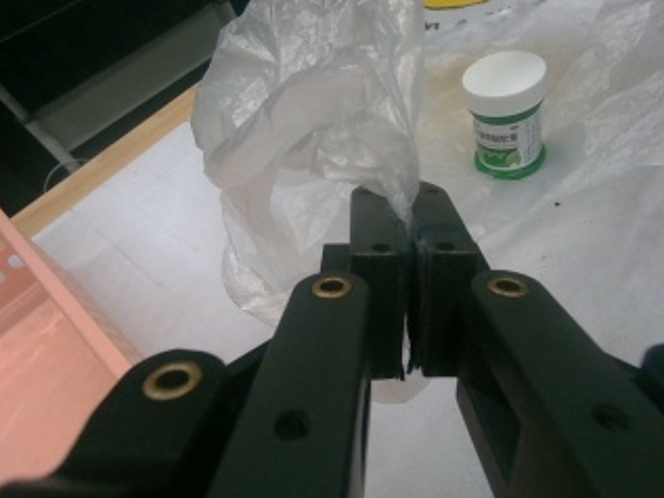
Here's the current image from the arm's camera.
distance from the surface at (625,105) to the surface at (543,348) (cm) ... 25.1
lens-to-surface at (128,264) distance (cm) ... 30.8
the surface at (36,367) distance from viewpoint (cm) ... 26.9
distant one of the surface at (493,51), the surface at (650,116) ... surface at (493,51)
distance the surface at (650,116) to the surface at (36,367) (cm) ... 37.2
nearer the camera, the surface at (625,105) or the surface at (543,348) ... surface at (543,348)
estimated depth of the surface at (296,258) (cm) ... 15.0
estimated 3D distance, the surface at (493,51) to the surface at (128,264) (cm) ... 29.5
